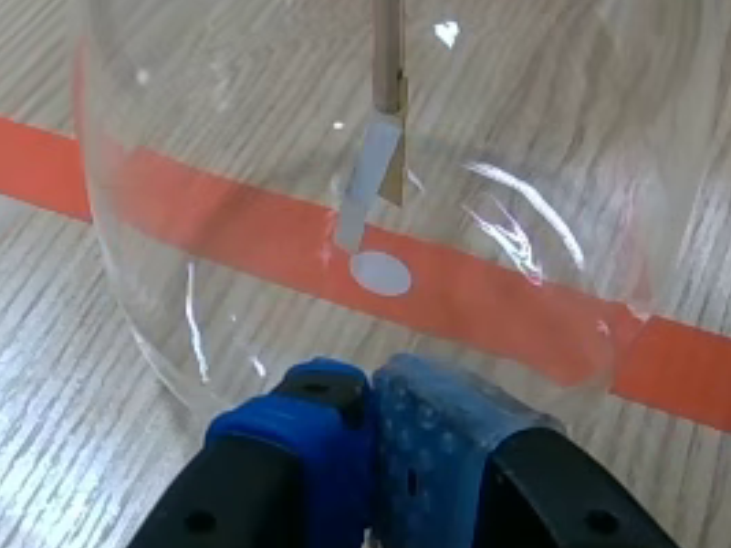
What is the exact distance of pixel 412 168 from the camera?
0.224 meters

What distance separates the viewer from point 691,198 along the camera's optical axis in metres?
0.219

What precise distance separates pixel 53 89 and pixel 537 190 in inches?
4.37

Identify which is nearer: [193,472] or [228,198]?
[193,472]

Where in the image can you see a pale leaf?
(365, 209)

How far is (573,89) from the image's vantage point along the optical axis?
0.243 meters

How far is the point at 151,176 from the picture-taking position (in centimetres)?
22.3

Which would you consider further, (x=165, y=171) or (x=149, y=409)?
(x=165, y=171)

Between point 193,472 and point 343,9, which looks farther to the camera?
point 343,9

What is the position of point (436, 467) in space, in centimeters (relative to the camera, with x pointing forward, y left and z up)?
(11.8, -0.8, -2.1)

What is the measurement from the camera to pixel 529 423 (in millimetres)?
117

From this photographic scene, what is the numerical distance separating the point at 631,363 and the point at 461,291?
0.033 m

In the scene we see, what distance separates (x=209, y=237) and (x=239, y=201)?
0.035 feet

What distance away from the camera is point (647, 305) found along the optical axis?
0.662 feet

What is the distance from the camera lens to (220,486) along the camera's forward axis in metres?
0.108

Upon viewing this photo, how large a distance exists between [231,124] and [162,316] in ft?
0.169

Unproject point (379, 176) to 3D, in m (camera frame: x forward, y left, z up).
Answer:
(0.218, -0.002, 0.019)

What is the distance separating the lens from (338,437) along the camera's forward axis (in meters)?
0.123

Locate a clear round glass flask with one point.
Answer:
[387, 97]
